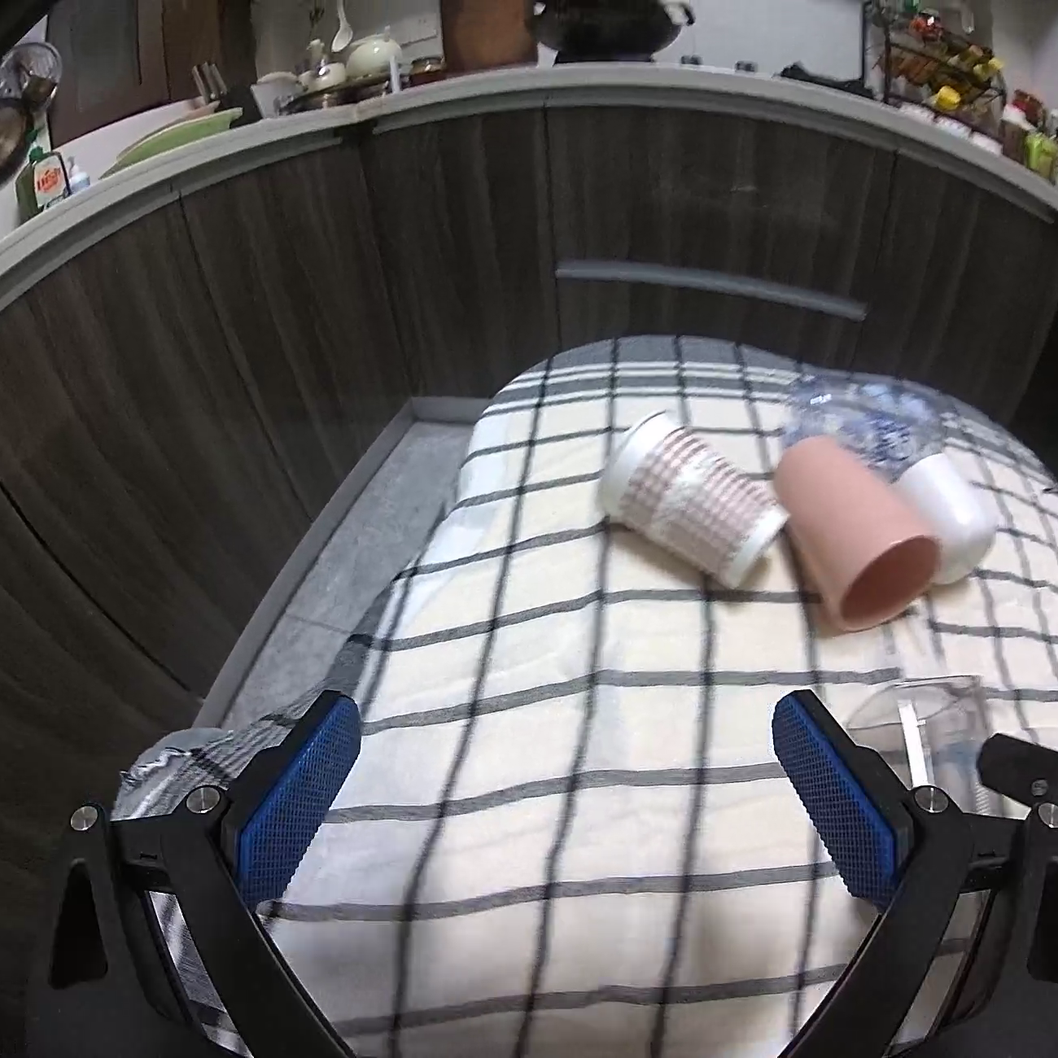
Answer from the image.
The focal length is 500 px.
How long is the patterned paper cup @ column 664, row 483? No need to be exact.
Answer:
about 9 cm
How far is the patterned paper cup @ column 664, row 483 located from the pink cup @ column 867, row 553? No need to be exact.
Answer:
about 11 cm
Hey, which is nearer the camera, the dark striped cloth @ column 565, row 850 or the patterned paper cup @ column 664, row 483?
Answer:
the dark striped cloth
